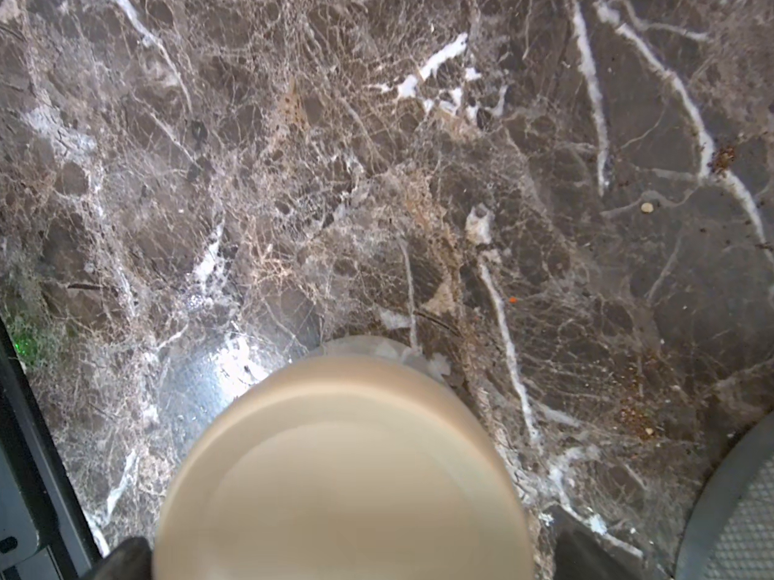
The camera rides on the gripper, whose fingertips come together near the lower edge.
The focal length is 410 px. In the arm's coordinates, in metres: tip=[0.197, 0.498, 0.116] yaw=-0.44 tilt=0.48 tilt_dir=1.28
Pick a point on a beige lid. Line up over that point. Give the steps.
Beige lid: pixel (341, 571)
Where the gripper would land: (356, 557)
Gap right in the picture ≈ -0.002 m
Gap up in the picture ≈ 0.004 m
Picture right, in the arm's axes = (cos(yaw), sin(yaw)) = (cos(-0.44), sin(-0.44)) = (0.905, -0.426)
Picture up, in the arm's axes = (-sin(yaw), cos(yaw)) = (0.426, 0.905)
Move = gap right * picture right + gap up * picture up = -0.002 * (0.905, -0.426) + 0.004 * (0.426, 0.905) = (0.000, 0.004) m
Goal = tip + move = (0.197, 0.498) + (0.000, 0.004) = (0.197, 0.502) m
Length of the move = sqrt(0.000^2 + 0.004^2) = 0.004 m
Lined up to begin with (within 0.02 m)? 0.004 < 0.02, so yes
